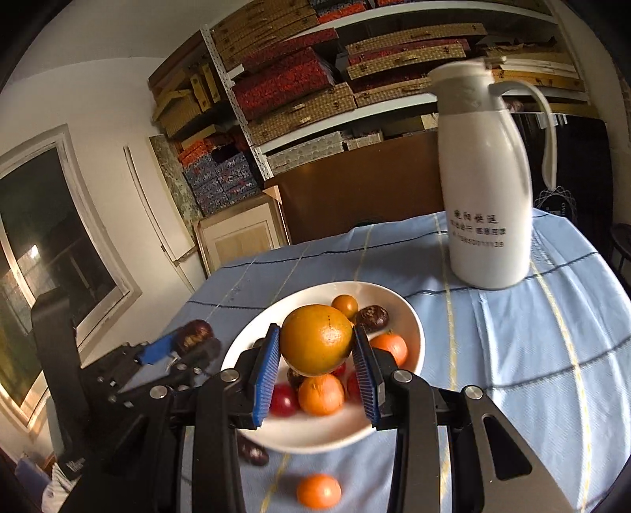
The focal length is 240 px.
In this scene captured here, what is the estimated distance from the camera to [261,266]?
0.617 m

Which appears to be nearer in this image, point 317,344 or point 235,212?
point 317,344

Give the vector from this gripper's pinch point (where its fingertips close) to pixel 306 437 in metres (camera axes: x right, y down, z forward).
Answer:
(-0.012, 0.129, 0.067)

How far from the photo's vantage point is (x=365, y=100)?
84.9 cm

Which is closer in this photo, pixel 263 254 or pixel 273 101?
pixel 263 254

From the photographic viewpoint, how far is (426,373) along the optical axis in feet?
0.746

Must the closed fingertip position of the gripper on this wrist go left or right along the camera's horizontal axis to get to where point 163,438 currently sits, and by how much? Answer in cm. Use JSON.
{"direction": "left", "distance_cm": 4.5}

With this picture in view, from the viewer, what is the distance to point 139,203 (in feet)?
3.641

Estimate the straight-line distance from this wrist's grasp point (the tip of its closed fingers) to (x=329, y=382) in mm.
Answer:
114

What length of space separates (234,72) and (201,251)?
110.1 cm

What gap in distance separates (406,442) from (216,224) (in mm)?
1475

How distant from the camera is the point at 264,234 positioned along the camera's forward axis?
1.252 m

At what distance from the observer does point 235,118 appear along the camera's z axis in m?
1.356

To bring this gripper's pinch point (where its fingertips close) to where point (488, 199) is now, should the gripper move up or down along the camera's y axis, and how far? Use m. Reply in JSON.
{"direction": "up", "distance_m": 0.117}

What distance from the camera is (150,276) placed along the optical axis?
1.170 metres

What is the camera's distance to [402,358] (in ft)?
0.729

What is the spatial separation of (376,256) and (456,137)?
278 mm

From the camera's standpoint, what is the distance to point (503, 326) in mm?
224

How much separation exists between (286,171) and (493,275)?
1.114 metres

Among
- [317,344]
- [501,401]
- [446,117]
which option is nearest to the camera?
[317,344]

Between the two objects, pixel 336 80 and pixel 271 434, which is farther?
pixel 336 80

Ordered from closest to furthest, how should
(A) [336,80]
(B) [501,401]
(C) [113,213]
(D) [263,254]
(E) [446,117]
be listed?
(B) [501,401], (E) [446,117], (D) [263,254], (A) [336,80], (C) [113,213]

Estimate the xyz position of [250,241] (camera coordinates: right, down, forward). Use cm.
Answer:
(-36.9, -14.9, 129.7)

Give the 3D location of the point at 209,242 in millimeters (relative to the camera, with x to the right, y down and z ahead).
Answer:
(-672, -164, 1401)

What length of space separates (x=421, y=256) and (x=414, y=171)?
720 millimetres

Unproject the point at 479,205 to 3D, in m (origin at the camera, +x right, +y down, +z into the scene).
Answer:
(0.193, -0.075, 0.236)

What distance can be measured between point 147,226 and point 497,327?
1574 millimetres
